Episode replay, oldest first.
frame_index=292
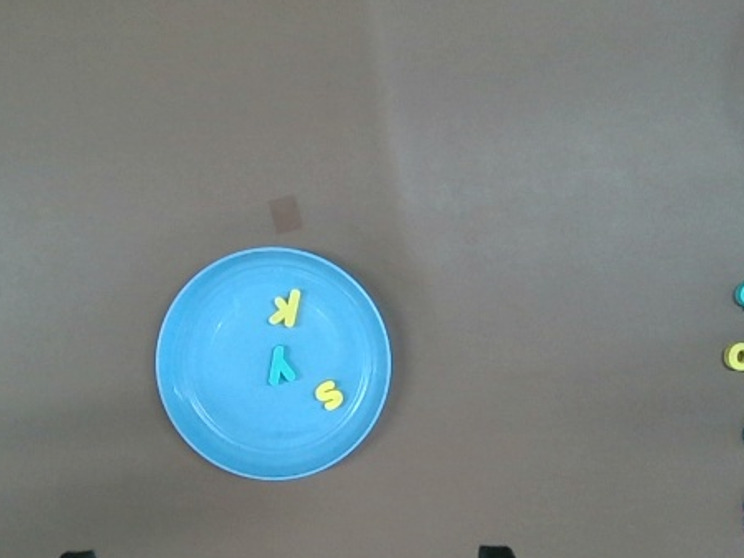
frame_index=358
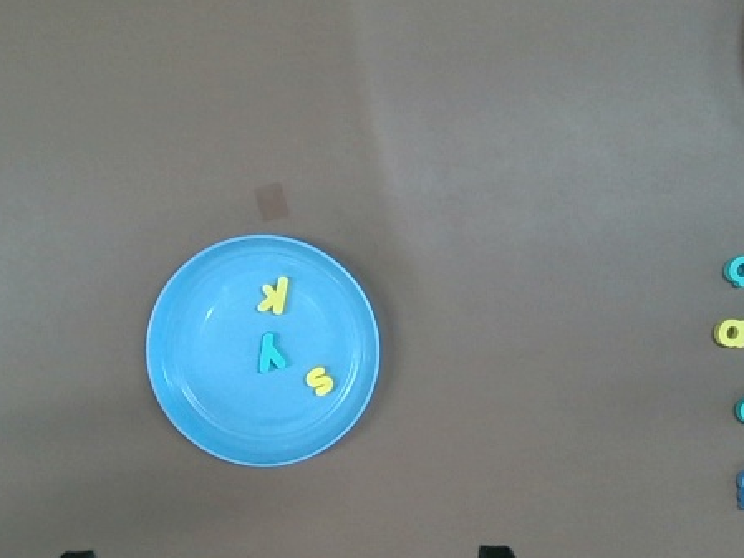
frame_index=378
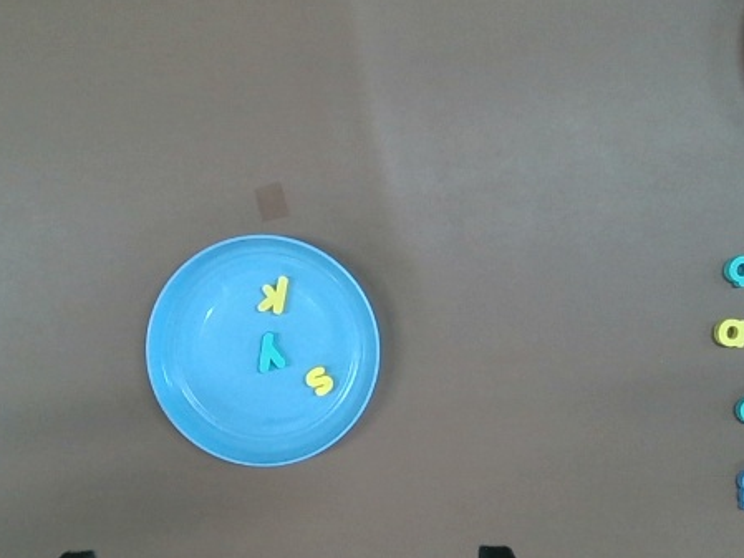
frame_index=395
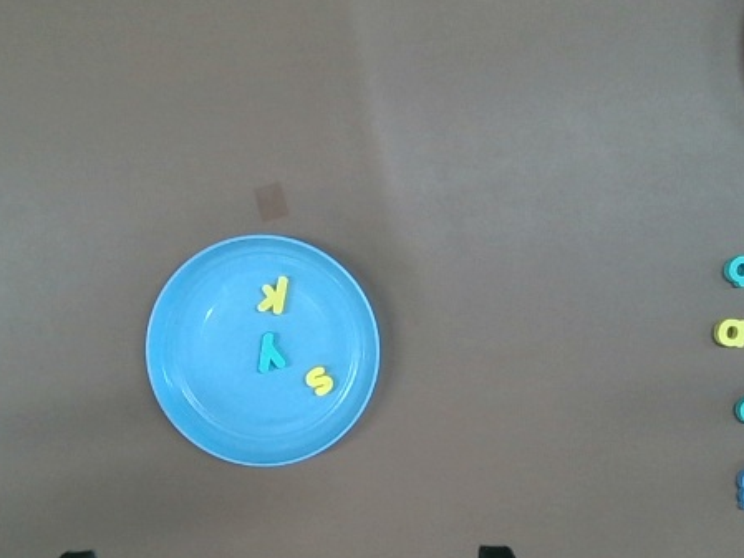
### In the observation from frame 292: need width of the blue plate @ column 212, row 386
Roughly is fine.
20 centimetres

